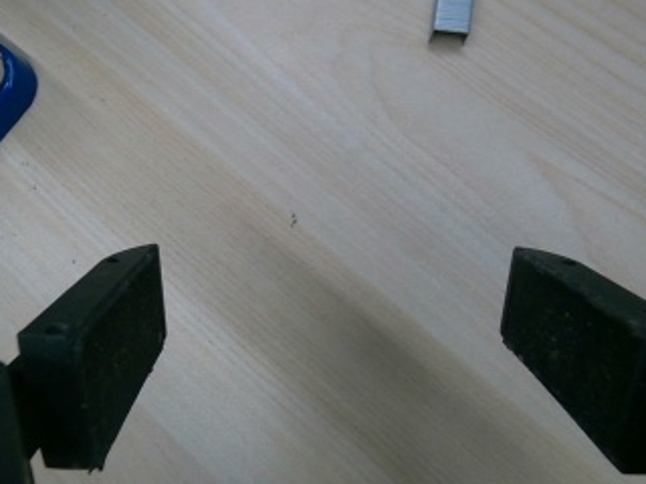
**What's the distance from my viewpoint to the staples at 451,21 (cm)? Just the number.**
15.5

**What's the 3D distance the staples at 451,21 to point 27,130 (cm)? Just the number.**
16.1

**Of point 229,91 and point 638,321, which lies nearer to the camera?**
point 638,321

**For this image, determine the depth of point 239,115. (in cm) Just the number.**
15.9

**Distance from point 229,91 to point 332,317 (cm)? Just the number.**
9.0

